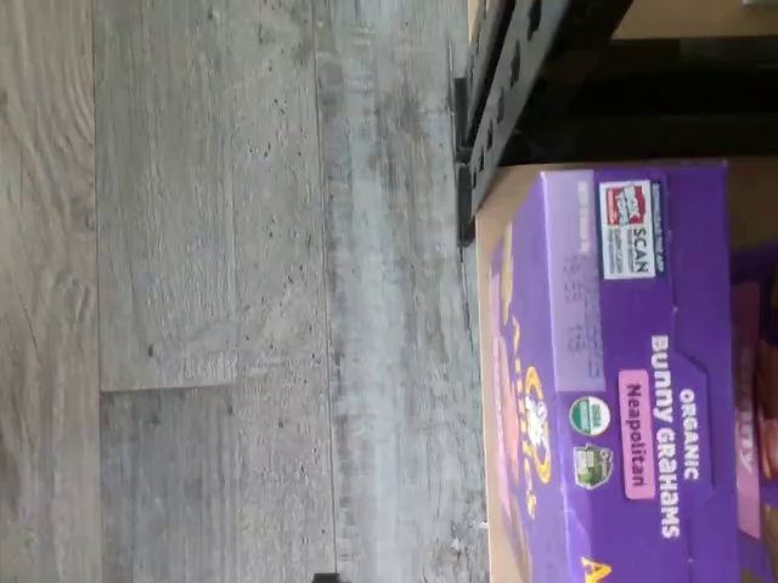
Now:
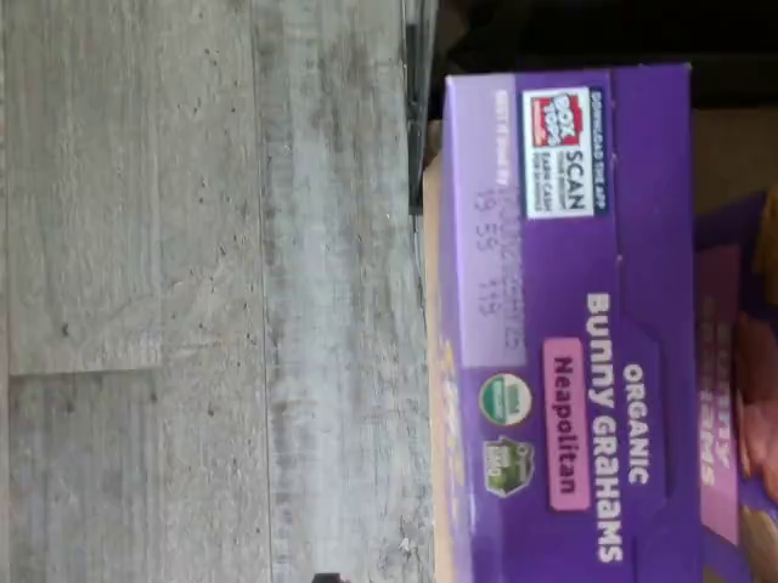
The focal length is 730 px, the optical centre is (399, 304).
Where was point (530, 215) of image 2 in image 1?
[606, 276]
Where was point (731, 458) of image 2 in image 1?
[753, 464]
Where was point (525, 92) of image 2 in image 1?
[601, 184]
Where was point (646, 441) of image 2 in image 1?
[696, 447]
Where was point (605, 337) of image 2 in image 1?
[665, 368]
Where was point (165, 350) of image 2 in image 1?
[240, 368]
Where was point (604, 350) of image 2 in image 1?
[665, 379]
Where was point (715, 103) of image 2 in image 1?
[735, 152]
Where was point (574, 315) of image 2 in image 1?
[641, 352]
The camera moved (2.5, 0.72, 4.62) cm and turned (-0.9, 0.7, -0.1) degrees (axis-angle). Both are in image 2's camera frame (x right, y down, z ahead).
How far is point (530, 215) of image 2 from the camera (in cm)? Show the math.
Match in image 1: (606, 276)
Lens distortion: small
Without the rotation = (606, 276) rotated by (0.9, -0.7, 0.1) degrees = (597, 265)
Parallax in x = 597 - 530 = 67 px
Pixels from centre = 597 - 399 = 198 px
Depth = (focal length × move right - pixels from centre × move ahead) / parallax = (730 × 2.5 - 198 × 4.62) / 67 = (1825 - 914.76) / 67 = 910.24 / 67 = 13.6 cm
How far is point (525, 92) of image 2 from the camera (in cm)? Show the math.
Match in image 1: (601, 184)
Lens distortion: small
Without the rotation = (601, 184) rotated by (0.9, -0.7, 0.1) degrees = (592, 173)
Parallax in y = 173 - 92 = 81 px
Pixels from centre = 173 - 304 = -131 px
Depth = (focal length × move down - pixels from centre × move ahead) / parallax = (730 × 0.72 - (-131) × 4.62) / 81 = (525.6 - (-605.22)) / 81 = 1130.82 / 81 = 14.0 cm
